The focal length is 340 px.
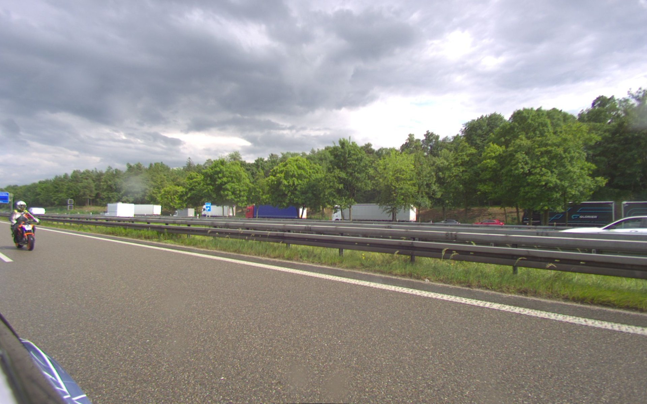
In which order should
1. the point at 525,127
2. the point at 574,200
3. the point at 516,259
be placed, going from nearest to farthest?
1. the point at 516,259
2. the point at 574,200
3. the point at 525,127

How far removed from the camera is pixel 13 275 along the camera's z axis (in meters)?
7.37

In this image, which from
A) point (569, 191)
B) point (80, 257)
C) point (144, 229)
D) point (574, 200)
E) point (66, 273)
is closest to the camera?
point (66, 273)

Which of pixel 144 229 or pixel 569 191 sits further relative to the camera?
pixel 569 191

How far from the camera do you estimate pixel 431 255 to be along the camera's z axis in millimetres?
6814

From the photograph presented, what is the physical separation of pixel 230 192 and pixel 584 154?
49.1 meters

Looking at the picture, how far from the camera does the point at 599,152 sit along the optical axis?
4816 centimetres

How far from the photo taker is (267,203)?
62365mm

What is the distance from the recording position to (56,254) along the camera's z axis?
11073mm

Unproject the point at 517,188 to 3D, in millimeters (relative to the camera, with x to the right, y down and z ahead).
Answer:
(18985, -1148, 32077)

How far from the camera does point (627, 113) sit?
2281 inches

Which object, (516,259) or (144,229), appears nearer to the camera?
(516,259)

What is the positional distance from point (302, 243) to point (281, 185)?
3987 cm

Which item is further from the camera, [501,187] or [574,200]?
[501,187]

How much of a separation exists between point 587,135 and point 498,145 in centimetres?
707

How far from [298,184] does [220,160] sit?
20.0m

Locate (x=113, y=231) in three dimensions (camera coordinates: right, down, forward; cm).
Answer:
(-1104, 161, 1814)

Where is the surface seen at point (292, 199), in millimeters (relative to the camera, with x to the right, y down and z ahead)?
(-3859, -138, 49812)

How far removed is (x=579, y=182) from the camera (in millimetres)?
27614

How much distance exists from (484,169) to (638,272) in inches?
1221

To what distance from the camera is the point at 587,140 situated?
96.1 feet

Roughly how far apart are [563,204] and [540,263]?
35537mm

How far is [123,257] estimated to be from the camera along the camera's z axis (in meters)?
9.90
